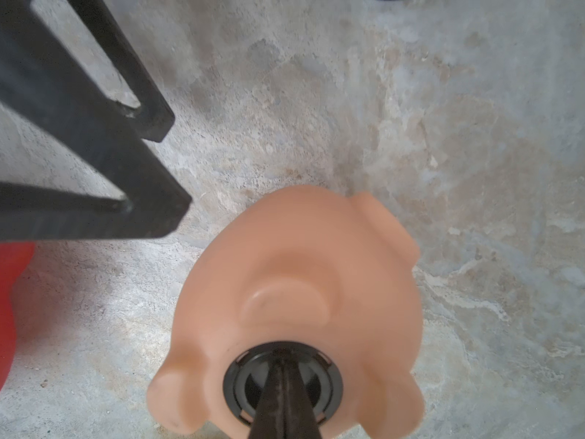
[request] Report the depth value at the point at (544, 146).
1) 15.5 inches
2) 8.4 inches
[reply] 2
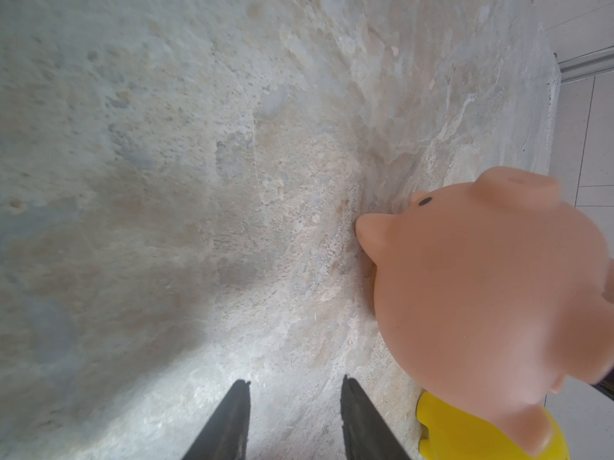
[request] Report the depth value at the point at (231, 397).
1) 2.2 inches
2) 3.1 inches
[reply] 2
